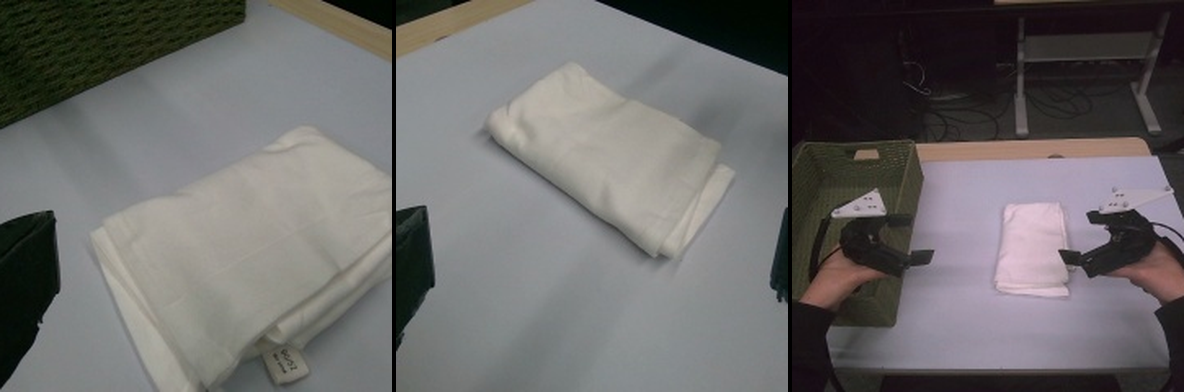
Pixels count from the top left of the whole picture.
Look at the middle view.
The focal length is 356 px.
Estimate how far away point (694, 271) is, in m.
0.27
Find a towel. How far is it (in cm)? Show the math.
Pixel: (612, 163)
Endpoints: (530, 87), (699, 210)
Size in the image = sqrt((699 - 530)^2 + (210 - 87)^2) = 209 px
Actual size: about 19.3 cm
Depth = focal length * actual size / size in the image = 356 * 19.3 / 209 = 32.9 cm
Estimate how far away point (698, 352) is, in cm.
23.4
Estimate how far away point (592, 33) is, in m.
0.51
